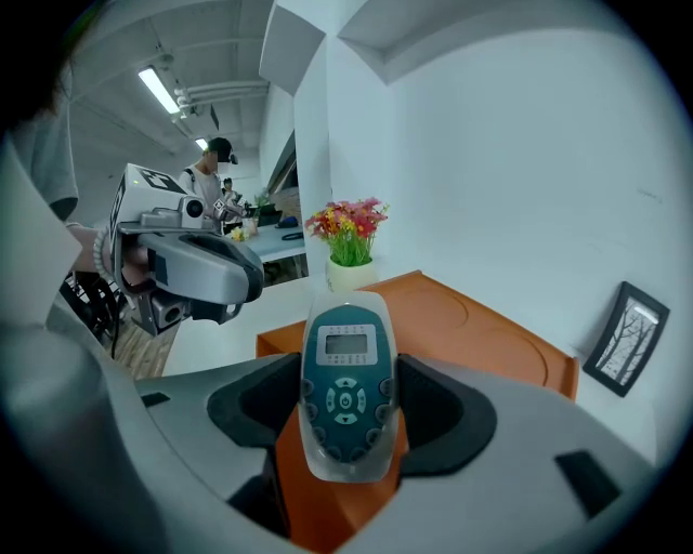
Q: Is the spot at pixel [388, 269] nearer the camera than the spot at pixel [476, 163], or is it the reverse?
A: The spot at pixel [476, 163].
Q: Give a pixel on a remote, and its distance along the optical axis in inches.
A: [344, 347], 3.5 inches
